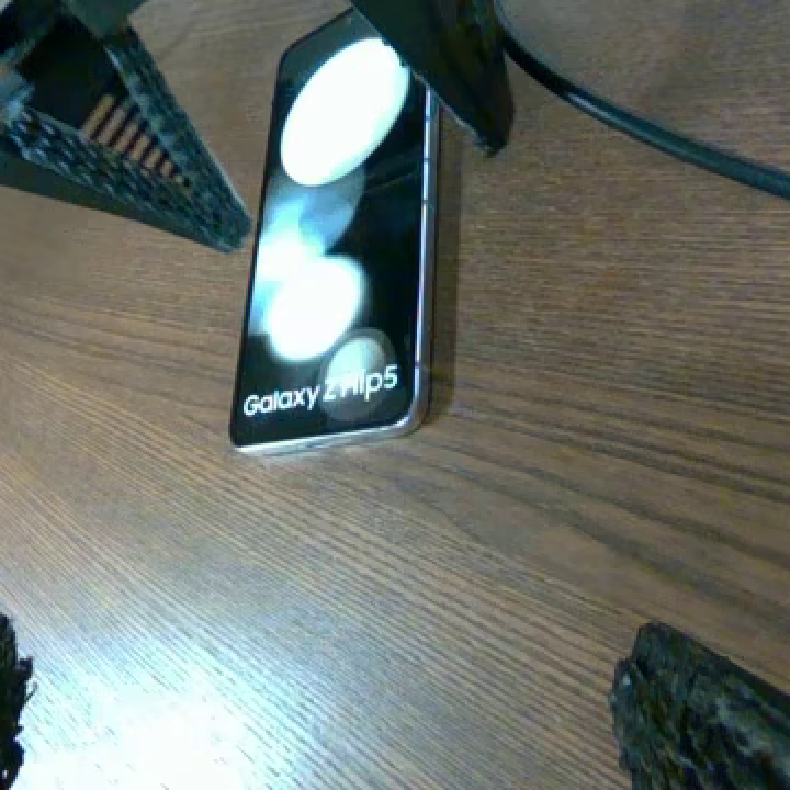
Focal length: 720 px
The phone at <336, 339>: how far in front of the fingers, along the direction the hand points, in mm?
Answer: About 130 millimeters
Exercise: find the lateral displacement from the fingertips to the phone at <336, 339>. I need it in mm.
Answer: Right by 2 millimeters
